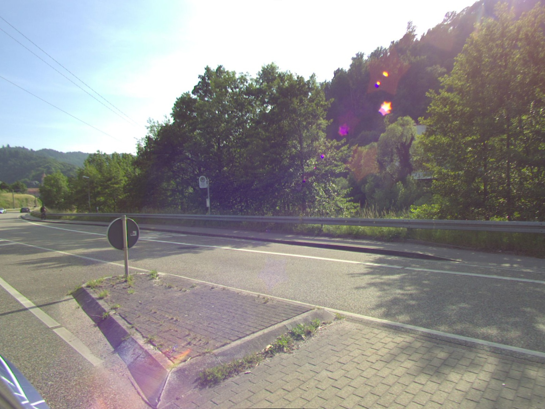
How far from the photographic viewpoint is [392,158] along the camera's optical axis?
5866 centimetres

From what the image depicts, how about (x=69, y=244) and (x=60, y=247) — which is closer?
(x=60, y=247)

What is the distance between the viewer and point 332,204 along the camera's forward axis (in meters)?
20.6

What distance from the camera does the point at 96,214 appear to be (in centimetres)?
3831

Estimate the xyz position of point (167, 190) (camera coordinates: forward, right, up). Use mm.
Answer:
(38689, -11841, 1502)

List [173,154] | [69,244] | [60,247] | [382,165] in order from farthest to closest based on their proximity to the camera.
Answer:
[382,165] → [173,154] → [69,244] → [60,247]

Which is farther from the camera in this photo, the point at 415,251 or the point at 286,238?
the point at 286,238

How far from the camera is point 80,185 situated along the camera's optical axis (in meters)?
50.8

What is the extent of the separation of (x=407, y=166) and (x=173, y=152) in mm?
37198

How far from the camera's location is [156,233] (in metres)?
22.0

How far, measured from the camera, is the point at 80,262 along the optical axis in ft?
31.3

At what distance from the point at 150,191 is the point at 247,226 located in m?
17.8

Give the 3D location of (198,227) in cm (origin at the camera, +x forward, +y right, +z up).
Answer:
(2210, -475, -143)

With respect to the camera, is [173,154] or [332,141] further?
[173,154]

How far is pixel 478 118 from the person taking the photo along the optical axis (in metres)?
11.8

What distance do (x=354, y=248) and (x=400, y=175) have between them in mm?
42304

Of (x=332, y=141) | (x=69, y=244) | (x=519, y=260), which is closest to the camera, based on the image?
(x=519, y=260)

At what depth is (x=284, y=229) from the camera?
16.6 metres

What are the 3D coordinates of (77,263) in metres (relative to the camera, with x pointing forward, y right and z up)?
(9.52, -5.37, -1.57)

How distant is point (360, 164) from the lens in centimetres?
6037

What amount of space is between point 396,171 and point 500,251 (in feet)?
137

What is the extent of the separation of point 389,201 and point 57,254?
134 feet

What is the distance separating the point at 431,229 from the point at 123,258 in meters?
10.0
